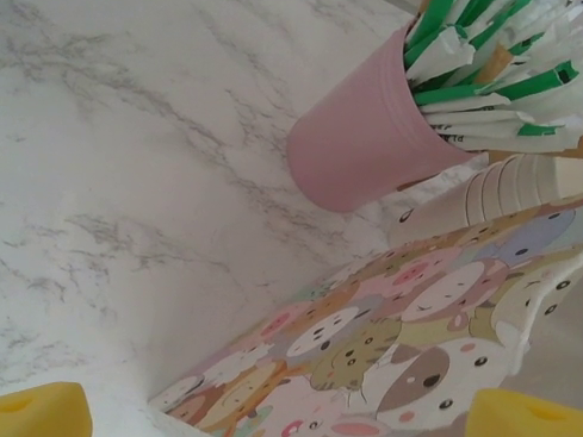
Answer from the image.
<question>Distance between end-effector fingertips and the cartoon-animal paper bag at 396,363?
A) 6.0 inches
B) 3.8 inches
C) 2.3 inches
D) 9.7 inches</question>
<answer>B</answer>
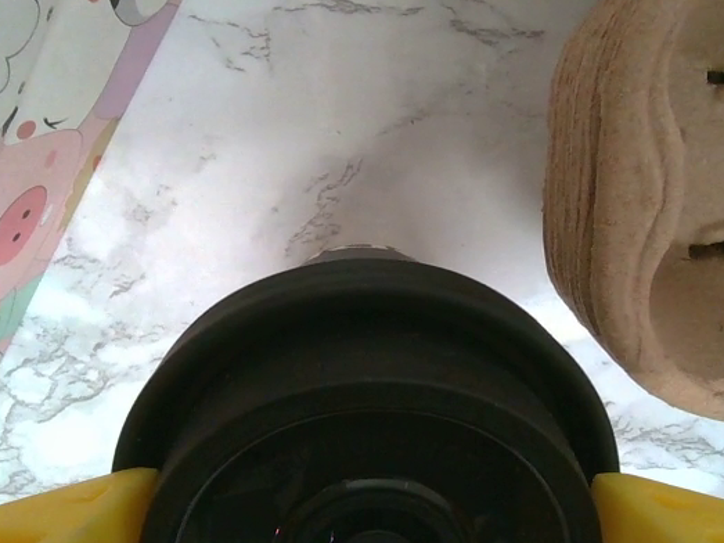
<question>Distance between end-effector fingertips and the bag at 15,132?
A) 2.7 inches
B) 4.9 inches</question>
<answer>B</answer>
